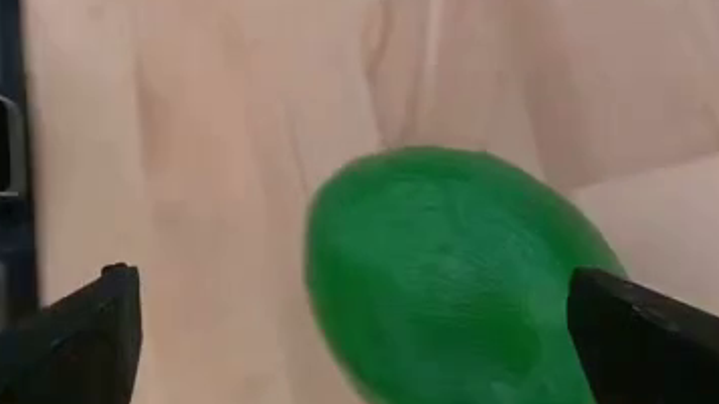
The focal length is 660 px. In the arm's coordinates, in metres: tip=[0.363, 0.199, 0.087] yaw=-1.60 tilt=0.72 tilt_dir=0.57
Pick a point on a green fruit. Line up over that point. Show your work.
Green fruit: at (451, 245)
Where the gripper would land: (421, 300)
Error right in the picture: about 0.006 m
Error up in the picture: about 0.012 m
Picture right, in the arm's axes = (cos(yaw), sin(yaw)) = (cos(-1.60), sin(-1.60)) = (-0.029, -1.000)
Picture up, in the arm's axes = (-sin(yaw), cos(yaw)) = (1.000, -0.029)
Move = error right * picture right + error up * picture up = 0.006 * (-0.029, -1.000) + 0.012 * (1.000, -0.029) = (0.012, -0.006) m
Target = tip + move = (0.363, 0.199) + (0.012, -0.006) = (0.375, 0.193) m
Length of the move = sqrt(0.012^2 + (-0.006)^2) = 0.013 m
Lined up before the move (within 0.02 m)? 0.013 < 0.02, so yes
